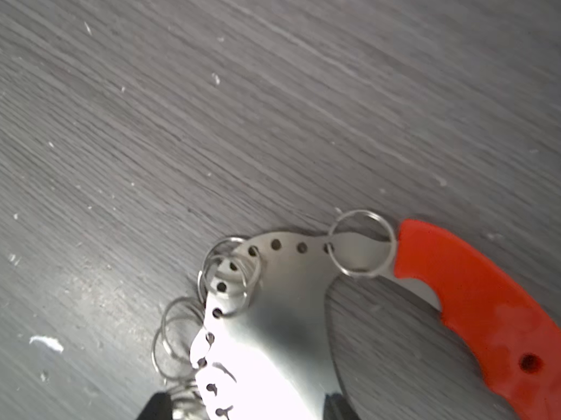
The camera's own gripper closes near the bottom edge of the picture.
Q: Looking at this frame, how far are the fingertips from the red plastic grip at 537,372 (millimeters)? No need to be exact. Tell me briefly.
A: Close to 97 mm.
